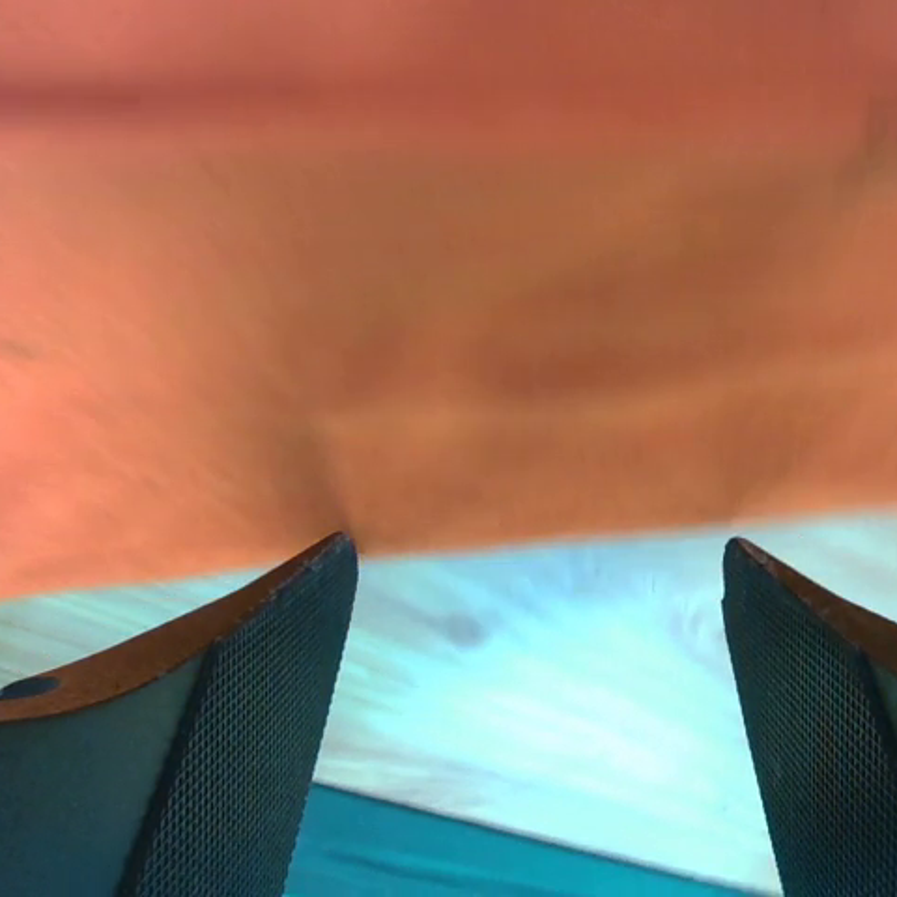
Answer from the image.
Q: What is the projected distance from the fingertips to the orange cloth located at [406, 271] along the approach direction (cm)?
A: 1.5
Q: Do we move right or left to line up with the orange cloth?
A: left
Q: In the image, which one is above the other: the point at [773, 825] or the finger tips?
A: the finger tips
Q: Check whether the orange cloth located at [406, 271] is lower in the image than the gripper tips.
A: no
